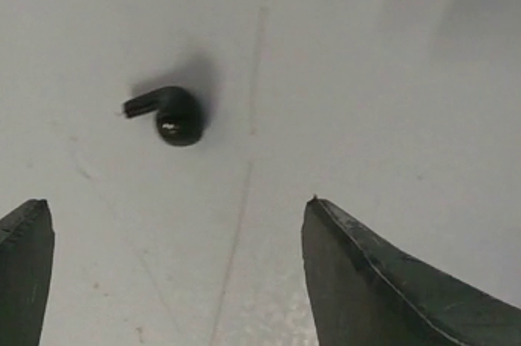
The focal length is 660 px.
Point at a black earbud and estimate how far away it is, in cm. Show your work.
Pixel: (181, 119)
Edges: (143, 95), (202, 133)
Size in pixels = √((202 - 143)² + (133 - 95)²) = 70 px
Real size ≈ 2.3 cm
Distance from the camera = focal length · real size / size in pixels = 660 · 2.3 / 70 = 21.7 cm
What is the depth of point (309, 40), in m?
0.173
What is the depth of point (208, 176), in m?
0.210
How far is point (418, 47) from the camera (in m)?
0.157
